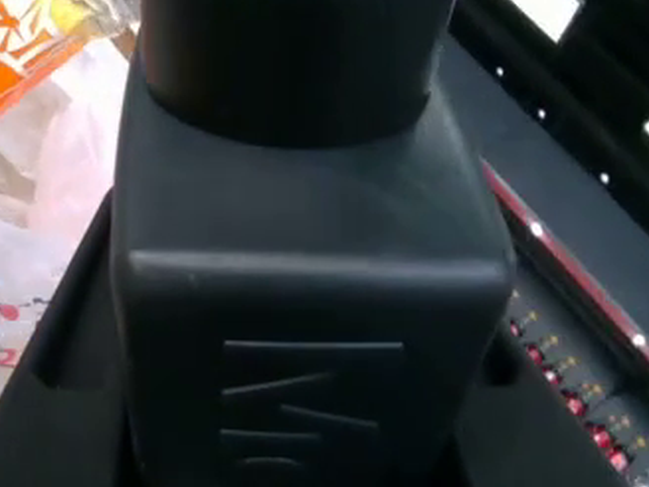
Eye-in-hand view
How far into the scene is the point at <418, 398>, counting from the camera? Somewhere near 7.3cm.
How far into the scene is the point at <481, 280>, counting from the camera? Looks like 6.4cm.
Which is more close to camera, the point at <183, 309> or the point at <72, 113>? The point at <183, 309> is closer to the camera.
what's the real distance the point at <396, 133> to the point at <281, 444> Somewhere around 3.8cm.
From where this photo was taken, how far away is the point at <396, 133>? 7.5cm, roughly.
